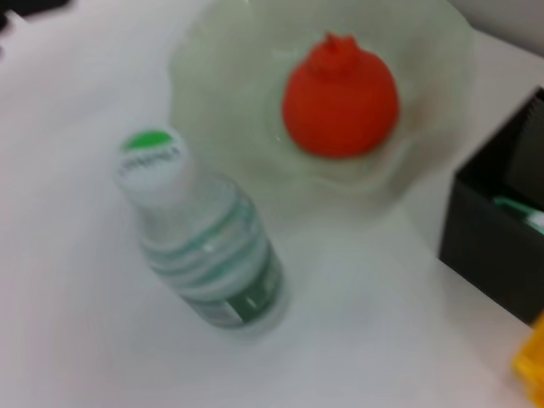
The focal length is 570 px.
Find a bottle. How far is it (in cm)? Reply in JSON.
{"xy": [203, 248], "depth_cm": 26.1}
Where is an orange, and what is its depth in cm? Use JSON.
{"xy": [340, 104], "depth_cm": 36.9}
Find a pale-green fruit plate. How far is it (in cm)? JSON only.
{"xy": [216, 41], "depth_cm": 45.5}
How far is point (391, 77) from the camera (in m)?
0.387
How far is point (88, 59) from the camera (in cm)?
50.6
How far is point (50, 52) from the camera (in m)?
0.518
